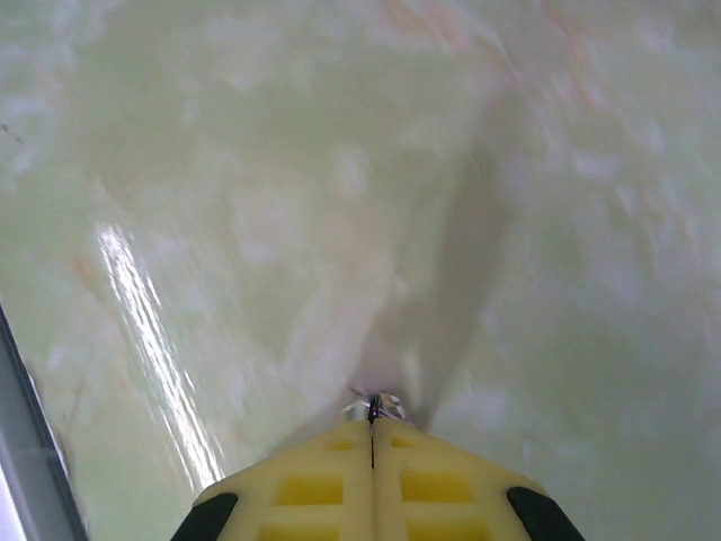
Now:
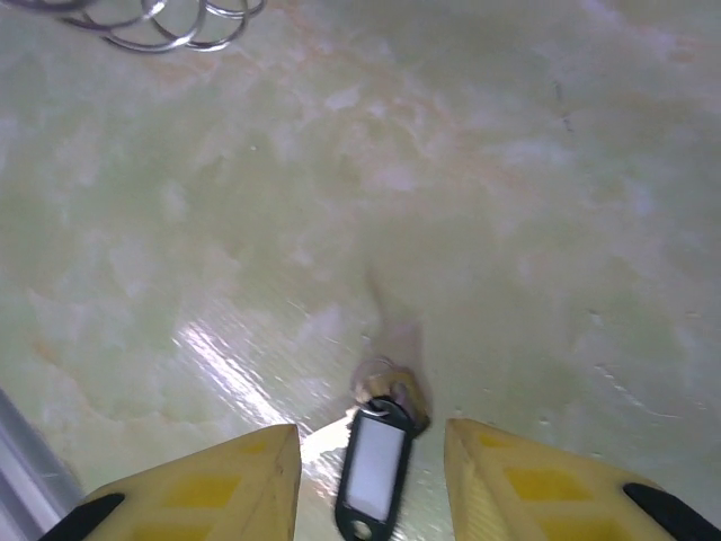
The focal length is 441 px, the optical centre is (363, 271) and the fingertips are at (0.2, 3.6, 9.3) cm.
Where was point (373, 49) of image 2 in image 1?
[643, 129]
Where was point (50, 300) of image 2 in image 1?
[122, 208]
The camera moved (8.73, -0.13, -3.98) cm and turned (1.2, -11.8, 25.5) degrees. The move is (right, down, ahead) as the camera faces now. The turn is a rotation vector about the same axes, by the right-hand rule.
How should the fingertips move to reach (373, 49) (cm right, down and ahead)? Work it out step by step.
Same point in image 1: (643, 129)
Lens distortion: small
Corrected for the turn = (643, 129) rotated by (-1.2, 11.8, -25.5) degrees = (677, -25)
Shift in x = 677 - 373 = 304 px
Pixels from centre = 677 - 363 = 314 px
Depth = (focal length * move right - pixels from centre * move ahead) / shift = (441 * 8.73 - 314 * (-3.98)) / 304 = (3849.93 - (-1249.72)) / 304 = 5099.65 / 304 = 16.8 cm
Right of the camera = (x - centre x) * depth / focal length = (373 - 363) * 16.8 / 441 = 0.4 cm
Down from the camera = (y - centre y) * depth / focal length = (49 - 271) * 16.8 / 441 = -8.5 cm
Offset = (right, down, depth) - fingertips = (0.4, -8.5, 16.8) - (0.2, 3.6, 9.3) = (0.2, -12.1, 7.5) cm
Between the fingers? no
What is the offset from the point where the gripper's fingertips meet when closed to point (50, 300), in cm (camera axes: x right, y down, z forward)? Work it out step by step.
Same point in image 1: (122, 208)
Lens distortion: small
Corrected for the turn = (122, 208) rotated by (-1.2, 11.8, -25.5) degrees = (226, 304)
Shift in x = 226 - 50 = 176 px
Pixels from centre = 226 - 363 = -137 px
Depth = (focal length * move right - pixels from centre * move ahead) / shift = (441 * 8.73 - (-137) * (-3.98)) / 176 = (3849.93 - 545.26) / 176 = 3304.67 / 176 = 18.8 cm
Right of the camera ~ -13.6 cm
Down from the camera ~ 1.3 cm
Offset = (right, down, depth) - fingertips = (-13.6, 1.3, 18.8) - (0.2, 3.6, 9.3) = (-13.8, -2.3, 9.5) cm
Between the fingers? no
